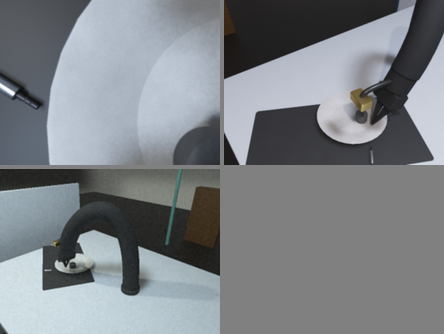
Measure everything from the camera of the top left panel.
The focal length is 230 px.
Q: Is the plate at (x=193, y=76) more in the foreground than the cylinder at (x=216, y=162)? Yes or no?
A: No
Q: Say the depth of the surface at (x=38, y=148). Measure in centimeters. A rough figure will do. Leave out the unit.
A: 14
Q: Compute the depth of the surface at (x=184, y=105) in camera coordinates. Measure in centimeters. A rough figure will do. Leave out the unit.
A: 13
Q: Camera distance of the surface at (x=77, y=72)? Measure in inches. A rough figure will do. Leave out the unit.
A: 5
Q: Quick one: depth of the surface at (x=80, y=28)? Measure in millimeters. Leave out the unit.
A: 119
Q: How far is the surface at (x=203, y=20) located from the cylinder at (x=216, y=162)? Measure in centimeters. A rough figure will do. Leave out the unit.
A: 8
